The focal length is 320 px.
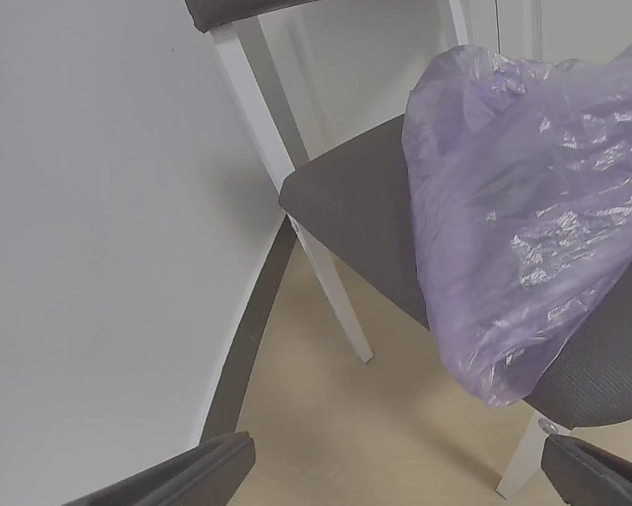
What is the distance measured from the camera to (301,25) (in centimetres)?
51.2

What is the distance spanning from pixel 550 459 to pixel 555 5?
64.3 centimetres

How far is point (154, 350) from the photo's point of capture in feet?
1.734

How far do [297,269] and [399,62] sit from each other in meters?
0.626

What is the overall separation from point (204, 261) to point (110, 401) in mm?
335

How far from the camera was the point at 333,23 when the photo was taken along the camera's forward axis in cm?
49.7

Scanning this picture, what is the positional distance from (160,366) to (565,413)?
589mm

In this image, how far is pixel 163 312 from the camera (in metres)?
0.563

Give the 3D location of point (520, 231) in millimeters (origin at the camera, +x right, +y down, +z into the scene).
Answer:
(83, -10, 115)

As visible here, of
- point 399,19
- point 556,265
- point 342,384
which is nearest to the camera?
point 556,265

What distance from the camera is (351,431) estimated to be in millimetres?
546

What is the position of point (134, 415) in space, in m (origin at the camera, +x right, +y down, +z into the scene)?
(-0.300, 0.245, 0.458)

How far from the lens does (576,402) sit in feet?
0.315

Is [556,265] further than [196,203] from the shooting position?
No

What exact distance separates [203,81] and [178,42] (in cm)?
10.8

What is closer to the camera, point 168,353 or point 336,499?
point 336,499

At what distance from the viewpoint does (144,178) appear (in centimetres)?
56.3

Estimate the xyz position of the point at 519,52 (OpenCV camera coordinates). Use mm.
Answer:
(328, -362, 436)

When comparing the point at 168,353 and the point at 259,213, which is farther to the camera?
the point at 259,213

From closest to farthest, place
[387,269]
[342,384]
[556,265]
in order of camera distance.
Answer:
[556,265], [387,269], [342,384]

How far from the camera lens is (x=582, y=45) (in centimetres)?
38.2

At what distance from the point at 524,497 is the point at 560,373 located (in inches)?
17.67

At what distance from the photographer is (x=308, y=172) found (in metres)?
0.361
